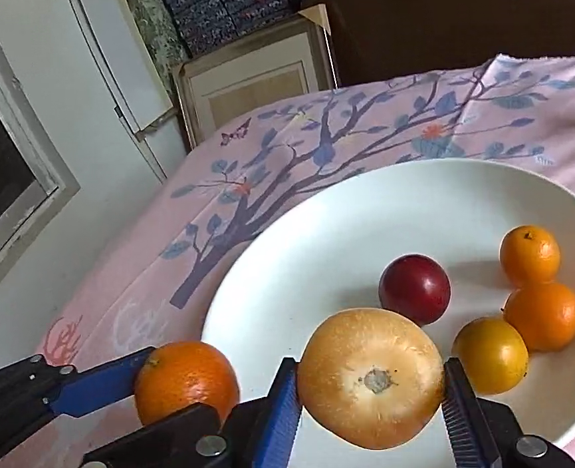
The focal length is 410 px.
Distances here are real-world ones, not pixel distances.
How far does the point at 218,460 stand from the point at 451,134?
39.3 centimetres

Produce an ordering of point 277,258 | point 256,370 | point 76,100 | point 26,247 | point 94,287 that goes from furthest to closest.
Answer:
point 76,100 > point 26,247 > point 94,287 > point 277,258 > point 256,370

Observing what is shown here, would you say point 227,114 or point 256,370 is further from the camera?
point 227,114

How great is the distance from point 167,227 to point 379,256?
0.303m

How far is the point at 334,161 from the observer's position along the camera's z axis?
0.448 metres

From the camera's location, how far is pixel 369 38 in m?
1.089

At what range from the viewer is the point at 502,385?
160mm

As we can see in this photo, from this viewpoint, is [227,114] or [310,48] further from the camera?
[227,114]

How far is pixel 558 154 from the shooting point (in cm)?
29.8

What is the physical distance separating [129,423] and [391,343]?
25.6 cm

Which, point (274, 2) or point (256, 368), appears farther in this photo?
point (274, 2)

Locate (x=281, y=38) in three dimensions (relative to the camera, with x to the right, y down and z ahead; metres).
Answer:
(-0.043, -0.611, 1.187)

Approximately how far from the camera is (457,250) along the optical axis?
0.853ft

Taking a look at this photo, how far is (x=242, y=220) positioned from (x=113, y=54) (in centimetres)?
125.5

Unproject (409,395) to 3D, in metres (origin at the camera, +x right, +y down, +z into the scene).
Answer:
(0.033, 0.045, 0.104)

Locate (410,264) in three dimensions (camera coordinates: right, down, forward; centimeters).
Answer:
(6.7, 1.7, 21.7)

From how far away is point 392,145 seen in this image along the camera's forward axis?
42.5 centimetres

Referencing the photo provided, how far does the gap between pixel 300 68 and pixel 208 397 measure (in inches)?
47.03

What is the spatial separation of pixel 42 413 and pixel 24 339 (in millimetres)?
1186

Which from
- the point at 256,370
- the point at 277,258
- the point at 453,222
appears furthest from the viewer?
the point at 277,258

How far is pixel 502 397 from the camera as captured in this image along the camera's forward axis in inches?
6.73

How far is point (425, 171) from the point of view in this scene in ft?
1.001

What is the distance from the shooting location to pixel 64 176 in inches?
50.14
